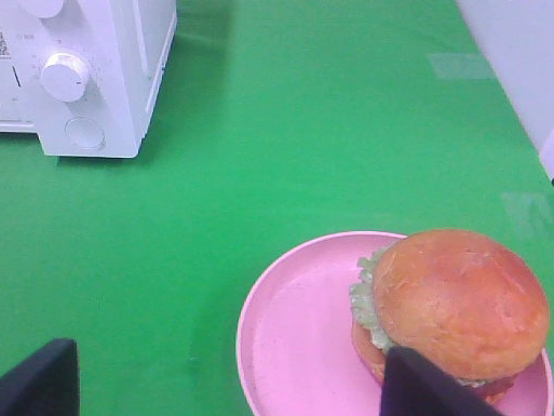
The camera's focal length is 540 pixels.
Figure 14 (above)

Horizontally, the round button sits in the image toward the left.
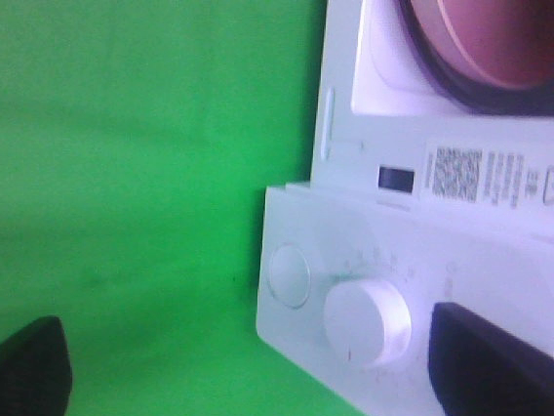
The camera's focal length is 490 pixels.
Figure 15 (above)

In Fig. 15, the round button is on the right.
